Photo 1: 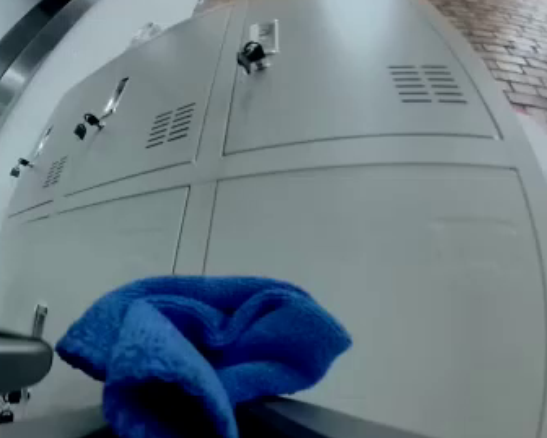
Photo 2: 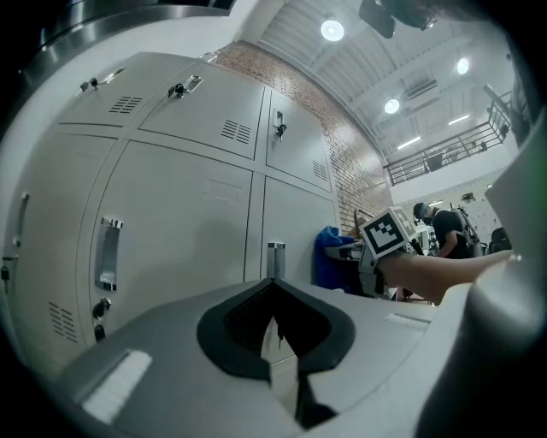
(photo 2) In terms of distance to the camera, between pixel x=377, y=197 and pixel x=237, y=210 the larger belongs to pixel x=377, y=197.
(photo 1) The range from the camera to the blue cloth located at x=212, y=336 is 3.5 inches.
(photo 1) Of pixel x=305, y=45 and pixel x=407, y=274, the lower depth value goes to pixel x=407, y=274.
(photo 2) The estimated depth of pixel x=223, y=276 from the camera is 7.6 inches.
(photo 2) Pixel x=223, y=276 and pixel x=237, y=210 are 4.6 inches apart.
